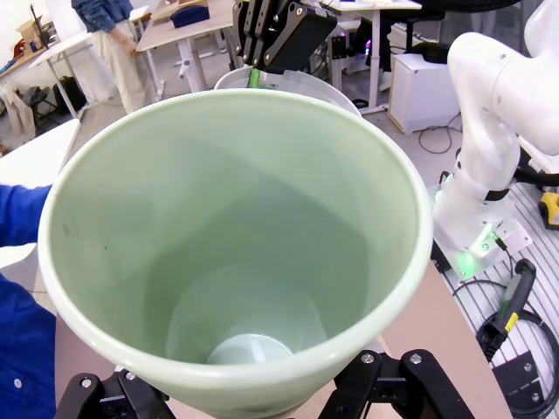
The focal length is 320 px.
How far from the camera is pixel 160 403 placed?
0.269 feet

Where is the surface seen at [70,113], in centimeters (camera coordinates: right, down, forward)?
(-217.6, -110.2, 281.0)

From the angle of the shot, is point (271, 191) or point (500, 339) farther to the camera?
point (500, 339)

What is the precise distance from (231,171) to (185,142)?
2.2 centimetres

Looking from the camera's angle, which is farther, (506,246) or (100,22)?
(100,22)

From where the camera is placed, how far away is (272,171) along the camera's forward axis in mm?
123

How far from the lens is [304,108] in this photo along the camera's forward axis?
0.11m

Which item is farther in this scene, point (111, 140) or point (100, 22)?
point (100, 22)

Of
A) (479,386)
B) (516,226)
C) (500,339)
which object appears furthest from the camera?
(516,226)

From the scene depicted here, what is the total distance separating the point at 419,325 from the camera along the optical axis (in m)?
0.36

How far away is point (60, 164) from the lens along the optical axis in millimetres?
737

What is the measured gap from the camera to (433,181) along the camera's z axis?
1.71 m

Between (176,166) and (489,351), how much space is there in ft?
1.84

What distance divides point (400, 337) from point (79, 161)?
0.39 meters

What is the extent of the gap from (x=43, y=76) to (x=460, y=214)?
3867 mm

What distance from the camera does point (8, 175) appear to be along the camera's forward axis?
0.77 m

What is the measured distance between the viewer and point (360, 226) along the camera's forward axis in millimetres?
109

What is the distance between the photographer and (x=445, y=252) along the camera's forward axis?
1.888 feet

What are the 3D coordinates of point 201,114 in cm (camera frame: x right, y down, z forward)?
(-2.6, -3.7, 11.1)

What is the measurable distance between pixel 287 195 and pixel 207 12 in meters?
1.74

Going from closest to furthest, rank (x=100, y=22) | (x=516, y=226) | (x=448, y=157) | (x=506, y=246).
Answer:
(x=506, y=246), (x=516, y=226), (x=100, y=22), (x=448, y=157)

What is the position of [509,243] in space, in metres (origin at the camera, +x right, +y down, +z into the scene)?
(0.515, 0.058, 0.553)

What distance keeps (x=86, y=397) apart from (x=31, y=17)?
3.96 metres
